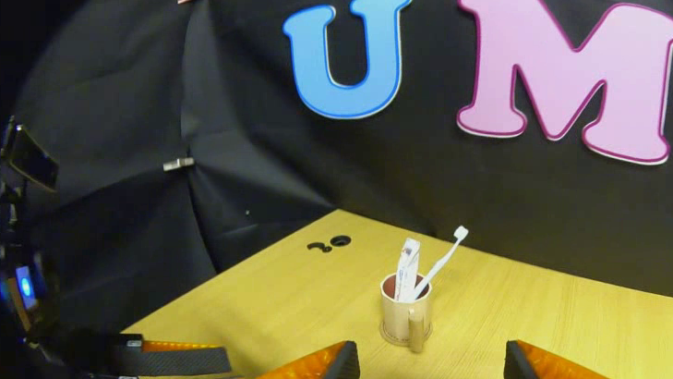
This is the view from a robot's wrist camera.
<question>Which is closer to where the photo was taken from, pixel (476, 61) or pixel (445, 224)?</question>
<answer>pixel (476, 61)</answer>
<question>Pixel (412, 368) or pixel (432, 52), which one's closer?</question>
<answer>pixel (412, 368)</answer>
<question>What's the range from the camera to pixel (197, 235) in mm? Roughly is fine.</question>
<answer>~817mm</answer>
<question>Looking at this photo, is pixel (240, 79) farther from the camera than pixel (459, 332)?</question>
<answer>yes</answer>
